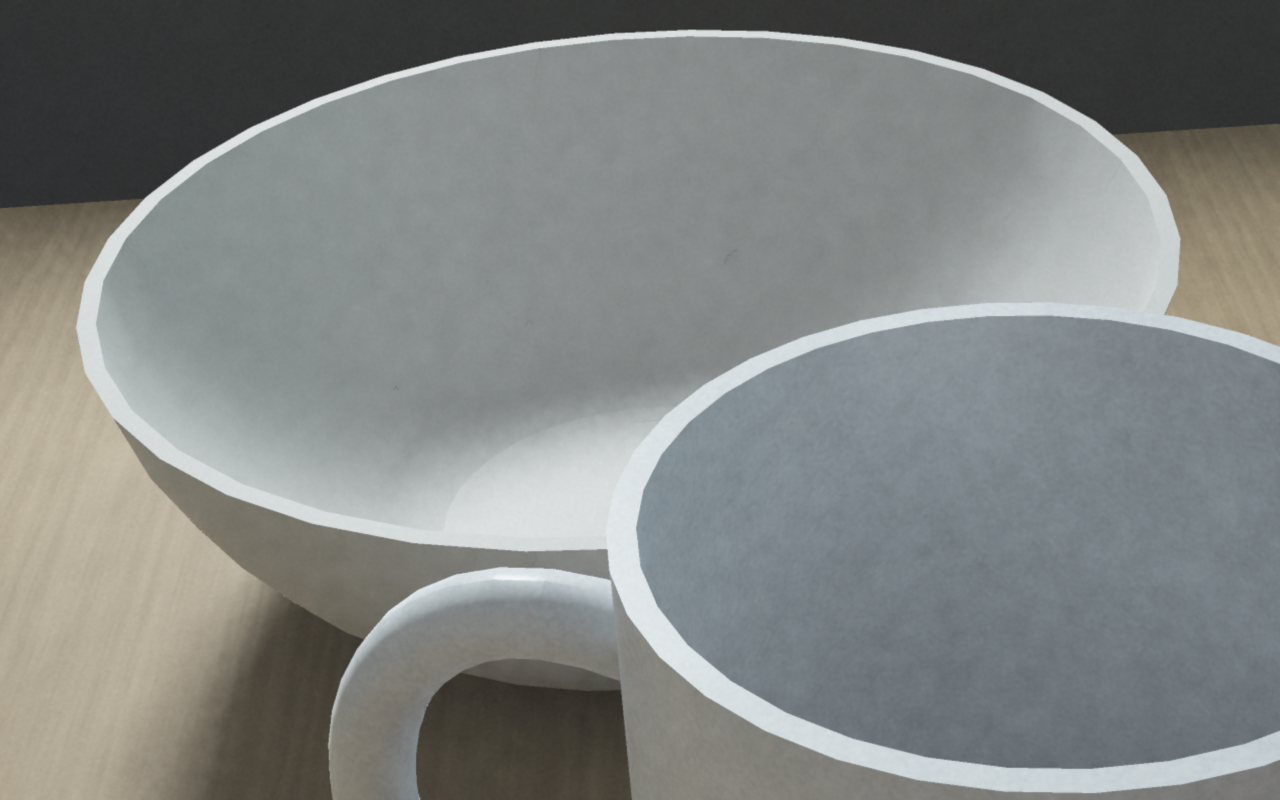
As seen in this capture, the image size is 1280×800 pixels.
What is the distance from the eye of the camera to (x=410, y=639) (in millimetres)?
244

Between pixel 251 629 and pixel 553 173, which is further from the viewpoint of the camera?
pixel 553 173

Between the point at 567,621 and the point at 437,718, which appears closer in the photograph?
the point at 567,621

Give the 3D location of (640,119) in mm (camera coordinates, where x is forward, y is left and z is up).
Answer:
(443, 0, 54)

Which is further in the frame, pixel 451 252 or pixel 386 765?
pixel 451 252

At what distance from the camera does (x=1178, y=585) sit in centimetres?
26.9

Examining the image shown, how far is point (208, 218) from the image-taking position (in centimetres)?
40.4

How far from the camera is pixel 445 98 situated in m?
0.436

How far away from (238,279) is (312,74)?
239 millimetres

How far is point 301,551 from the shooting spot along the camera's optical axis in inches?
12.27

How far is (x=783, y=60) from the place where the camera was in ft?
1.428

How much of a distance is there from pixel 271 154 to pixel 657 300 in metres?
0.079

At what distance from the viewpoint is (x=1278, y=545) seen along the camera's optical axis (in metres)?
0.256

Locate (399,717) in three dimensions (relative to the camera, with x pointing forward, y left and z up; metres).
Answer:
(0.250, 0.026, -0.035)

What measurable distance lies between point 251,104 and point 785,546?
16.03 inches

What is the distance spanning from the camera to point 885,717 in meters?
0.286

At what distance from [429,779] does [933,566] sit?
0.341 ft
